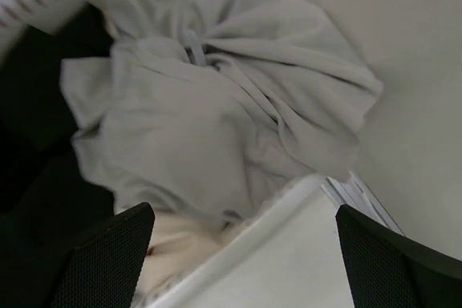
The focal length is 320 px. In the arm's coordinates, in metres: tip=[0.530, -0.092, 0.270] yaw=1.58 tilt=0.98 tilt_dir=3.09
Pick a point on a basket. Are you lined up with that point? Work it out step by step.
Basket: at (273, 214)
Going straight down, the gripper lands at: (238, 207)
Gap right in the picture ≈ 0.029 m
Gap up in the picture ≈ -0.006 m
Picture right, in the arm's axes = (cos(yaw), sin(yaw)) = (cos(1.58), sin(1.58)) = (-0.009, 1.000)
Picture up, in the arm's axes = (-sin(yaw), cos(yaw)) = (-1.000, -0.009)
Move = gap right × picture right + gap up × picture up = 0.029 × (-0.009, 1.000) + (-0.006) × (-1.000, -0.009) = (0.006, 0.029) m
Target = tip + move = (0.530, -0.092) + (0.006, 0.029) = (0.536, -0.063) m
Distance to move = √(0.006² + 0.029²) = 0.030 m
Lined up (within 0.02 m)? 0.030 ≥ 0.02, so no
